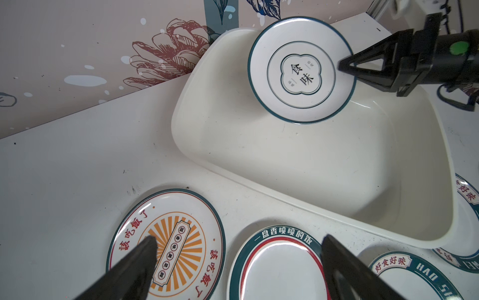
Best lateral move for the gripper to clear the teal-rimmed plate at column 300, row 86: left.
Looking at the thin-ringed plate at column 175, row 216, you'd find the gripper off to the right in this shot.
The way the thin-ringed plate at column 175, row 216 must go, vertically in the frame, to land at the teal-rimmed plate at column 300, row 86 is up.
